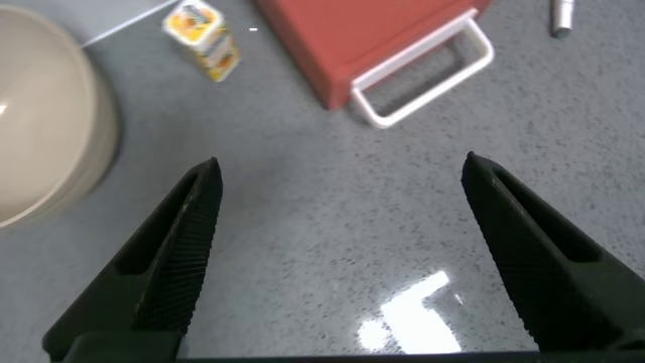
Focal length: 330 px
Give me the range from the camera to point (218,143). 35.8 cm
Guess how far point (226,334) is from the lens. 32.7 cm
Give me the range from the camera to point (548,189). 35.1 cm
Can you measure point (358,297) to point (379,207)? 9.6 cm
i need the depth for point (359,130) 36.0 cm
How far away does point (324,162) sit from the point where this was shot? 35.4 cm
Please estimate how far point (324,162) lies from point (226,334). 20.2 cm
What is the depth value of point (358,297)? 33.3 cm
